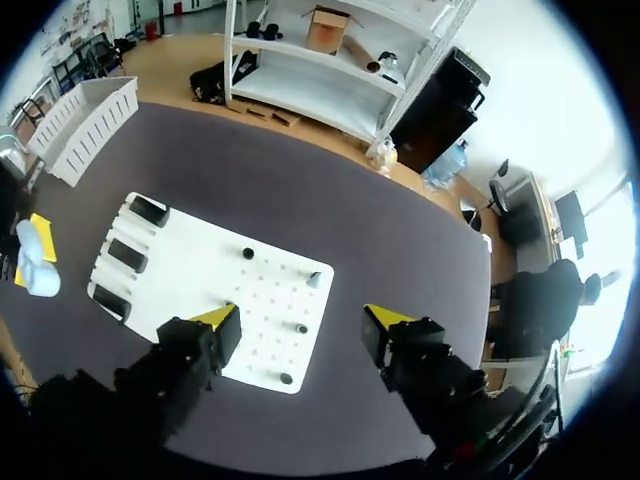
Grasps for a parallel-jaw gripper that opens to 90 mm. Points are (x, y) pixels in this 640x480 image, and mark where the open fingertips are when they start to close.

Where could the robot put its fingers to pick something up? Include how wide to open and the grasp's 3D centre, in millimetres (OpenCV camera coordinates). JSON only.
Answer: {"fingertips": [[145, 230], [160, 200]], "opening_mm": 43, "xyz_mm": [-190, -22, 208]}

